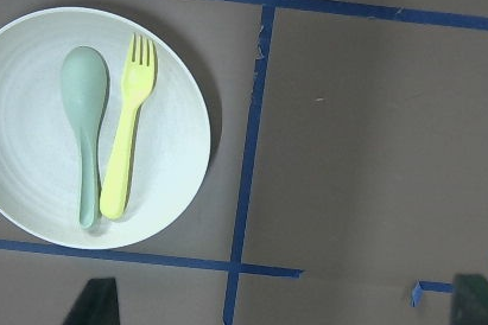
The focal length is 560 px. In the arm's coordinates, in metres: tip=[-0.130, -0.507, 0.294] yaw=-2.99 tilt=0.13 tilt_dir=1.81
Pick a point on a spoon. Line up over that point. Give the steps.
Spoon: at (84, 78)
Going straight down, the gripper lands at: (261, 78)
Gap right in the image ≈ -0.138 m
Gap up in the image ≈ 0.006 m
Image right, in the arm's axes = (cos(yaw), sin(yaw)) = (cos(-2.99), sin(-2.99)) = (-0.989, -0.151)
Image up, in the arm's axes = (-sin(yaw), cos(yaw)) = (0.151, -0.989)
Move = gap right × image right + gap up × image up = -0.138 × (-0.989, -0.151) + 0.006 × (0.151, -0.989) = (0.137, 0.015) m
Goal = tip + move = (-0.130, -0.507) + (0.137, 0.015) = (0.007, -0.492) m
Distance to move = √(0.137² + 0.015²) = 0.138 m
Lined up before the move (within 0.02 m)? 0.138 ≥ 0.02, so no
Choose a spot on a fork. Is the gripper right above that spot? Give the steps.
Fork: at (137, 83)
Going straight down, the gripper lands at: (261, 78)
Gap right in the image ≈ -0.097 m
Gap up in the image ≈ 0.001 m
Image right, in the arm's axes = (cos(yaw), sin(yaw)) = (cos(-2.99), sin(-2.99)) = (-0.989, -0.151)
Image up, in the arm's axes = (-sin(yaw), cos(yaw)) = (0.151, -0.989)
Move = gap right × image right + gap up × image up = -0.097 × (-0.989, -0.151) + 0.001 × (0.151, -0.989) = (0.096, 0.014) m
Goal = tip + move = (-0.130, -0.507) + (0.096, 0.014) = (-0.034, -0.493) m
Distance to move = √(0.096² + 0.014²) = 0.097 m
Lined up (within 0.02 m)? 0.097 ≥ 0.02, so no
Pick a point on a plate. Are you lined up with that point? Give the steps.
Plate: at (18, 148)
Going straight down, the gripper lands at: (261, 78)
Gap right in the image ≈ -0.202 m
Gap up in the image ≈ -0.053 m
Image right, in the arm's axes = (cos(yaw), sin(yaw)) = (cos(-2.99), sin(-2.99)) = (-0.989, -0.151)
Image up, in the arm's axes = (-sin(yaw), cos(yaw)) = (0.151, -0.989)
Move = gap right × image right + gap up × image up = -0.202 × (-0.989, -0.151) + (-0.053) × (0.151, -0.989) = (0.192, 0.083) m
Goal = tip + move = (-0.130, -0.507) + (0.192, 0.083) = (0.062, -0.424) m
Distance to move = √(0.192² + 0.083²) = 0.209 m
Lined up (within 0.02 m)? 0.209 ≥ 0.02, so no
